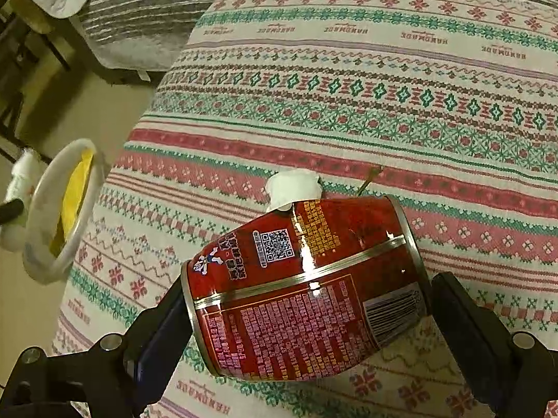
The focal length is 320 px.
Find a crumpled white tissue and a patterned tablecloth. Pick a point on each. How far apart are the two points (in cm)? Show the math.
Crumpled white tissue: pixel (294, 189), depth ≈ 18.3 cm
Patterned tablecloth: pixel (472, 116), depth ≈ 20.4 cm
Offset in the image plane ≈ 13.3 cm
Depth offset = 20.4 − 18.3 = 2.1 cm
Total distance = √(offset in the image plane² + depth offset²) = √(13.3² + 2.1²) = 13.5 cm
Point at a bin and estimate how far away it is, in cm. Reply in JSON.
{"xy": [49, 189], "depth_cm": 33.3}
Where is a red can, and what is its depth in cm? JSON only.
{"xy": [305, 292], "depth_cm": 9.3}
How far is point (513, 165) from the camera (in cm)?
18.3
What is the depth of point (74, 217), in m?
0.269
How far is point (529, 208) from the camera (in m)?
0.170
